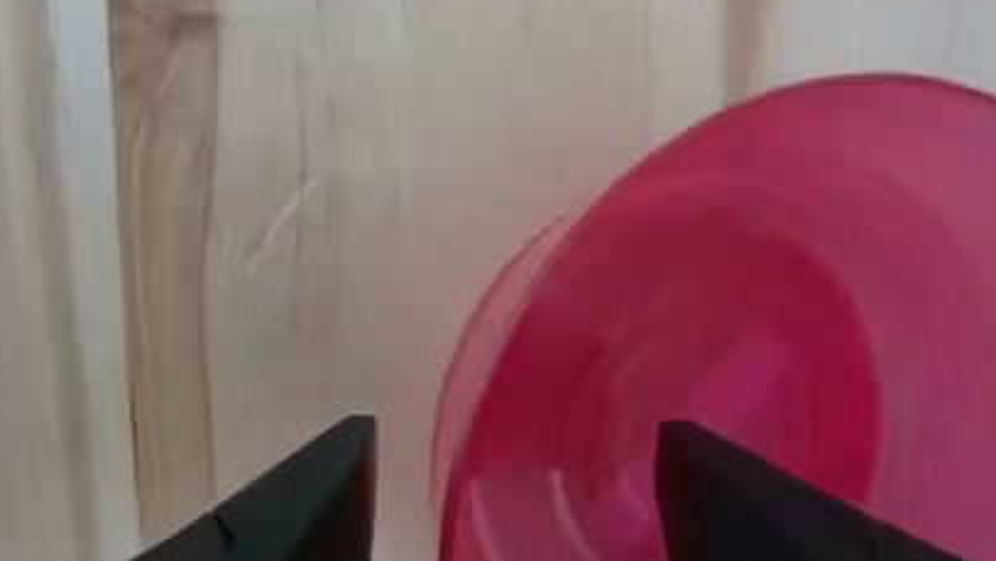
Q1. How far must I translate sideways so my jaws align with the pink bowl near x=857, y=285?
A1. Right 0.062 metres

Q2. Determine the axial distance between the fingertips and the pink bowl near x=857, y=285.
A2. 0.040 metres

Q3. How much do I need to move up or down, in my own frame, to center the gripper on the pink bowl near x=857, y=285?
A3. Up 0.013 metres

